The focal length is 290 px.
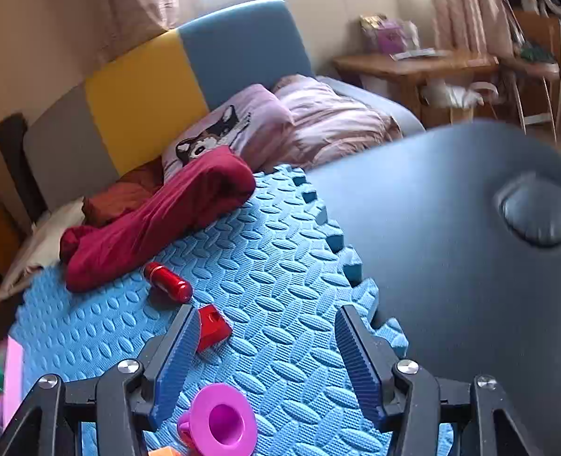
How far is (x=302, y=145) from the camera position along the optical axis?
1.727ft

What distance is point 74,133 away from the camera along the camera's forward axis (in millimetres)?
794

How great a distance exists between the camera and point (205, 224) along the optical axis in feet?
1.189

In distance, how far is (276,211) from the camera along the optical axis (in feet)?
1.177

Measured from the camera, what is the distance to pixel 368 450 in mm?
137

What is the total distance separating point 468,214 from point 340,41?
1.156 meters

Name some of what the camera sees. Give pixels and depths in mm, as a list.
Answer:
- dog-print pillow [222, 131]: 701 mm
- blue foam mat [283, 281]: 269 mm
- red wedge block [213, 326]: 228 mm
- red cylinder [168, 281]: 274 mm
- crimson folded cloth [161, 215]: 340 mm

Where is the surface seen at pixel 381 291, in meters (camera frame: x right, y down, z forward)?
(0.088, 0.054, 0.235)

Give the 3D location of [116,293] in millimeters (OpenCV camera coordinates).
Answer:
(-210, 83, 320)

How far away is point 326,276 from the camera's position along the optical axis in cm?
26.0

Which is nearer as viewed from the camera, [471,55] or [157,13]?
[157,13]

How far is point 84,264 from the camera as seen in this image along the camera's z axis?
13.09 inches

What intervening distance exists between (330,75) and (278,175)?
95.3 cm

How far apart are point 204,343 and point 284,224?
0.166m

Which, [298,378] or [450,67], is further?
[450,67]

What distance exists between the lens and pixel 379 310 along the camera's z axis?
0.723 feet

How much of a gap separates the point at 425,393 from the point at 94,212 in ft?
2.228

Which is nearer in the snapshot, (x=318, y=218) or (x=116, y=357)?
(x=116, y=357)
